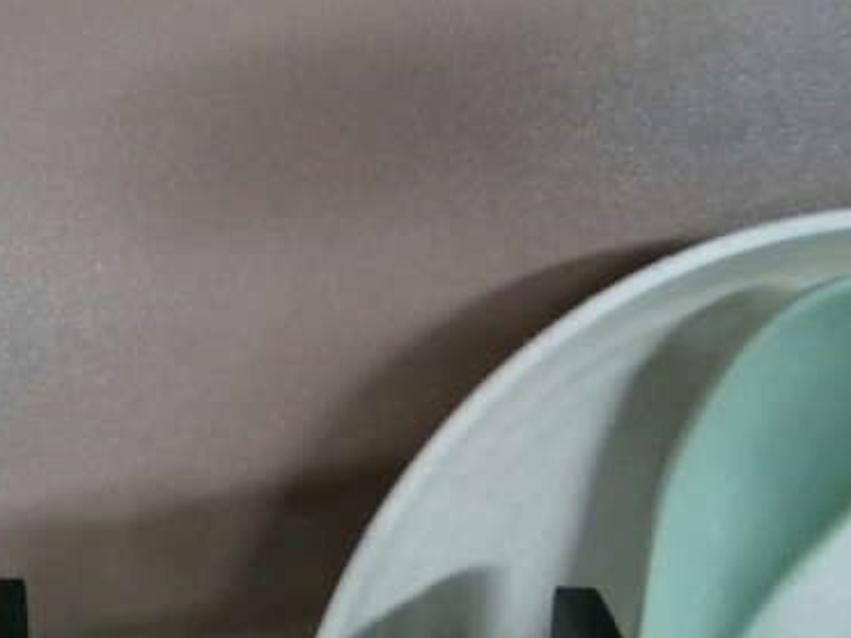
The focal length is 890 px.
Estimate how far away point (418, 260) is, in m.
0.16
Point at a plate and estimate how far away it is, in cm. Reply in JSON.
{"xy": [521, 499], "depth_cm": 15.9}
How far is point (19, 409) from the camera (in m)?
0.15
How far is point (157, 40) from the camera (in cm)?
15.1
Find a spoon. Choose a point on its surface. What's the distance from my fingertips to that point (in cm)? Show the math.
Where the fingertips would meet: pixel (290, 637), depth ~ 16.4 cm
Spoon: pixel (787, 455), depth ~ 15.3 cm
Forward = object depth - fingertip depth = 15.3 - 16.4 = -1.1 cm
Right of the fingertips ~ 8.7 cm
Down from the fingertips ~ -3.6 cm
Distance = sqrt(forward**2 + right**2 + down**2) = sqrt((-1.1)**2 + 8.7**2 + (-3.6)**2) = 9.5 cm
